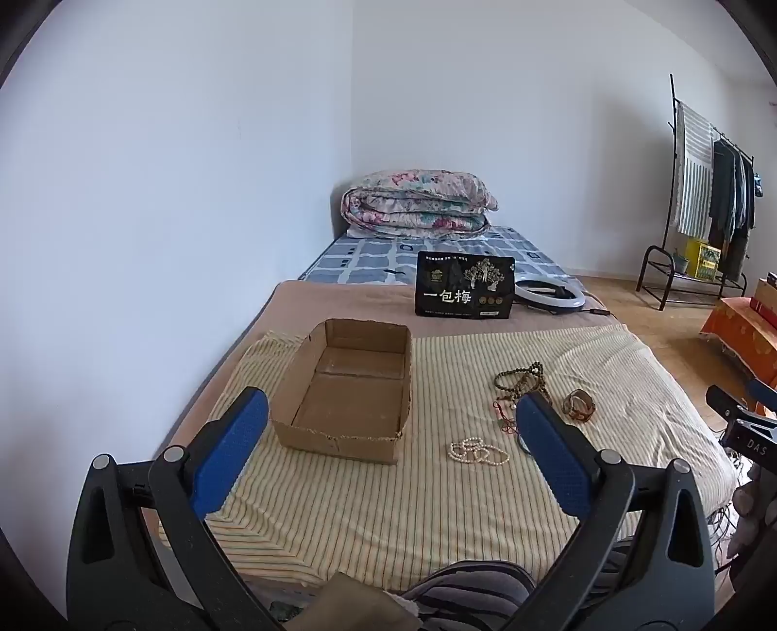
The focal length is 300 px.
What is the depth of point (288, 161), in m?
0.804
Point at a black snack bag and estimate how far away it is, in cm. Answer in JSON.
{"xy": [454, 286], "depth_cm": 67.8}
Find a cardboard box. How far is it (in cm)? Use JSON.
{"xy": [341, 399], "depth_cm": 44.7}
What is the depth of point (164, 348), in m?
0.375
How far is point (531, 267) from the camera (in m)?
1.095
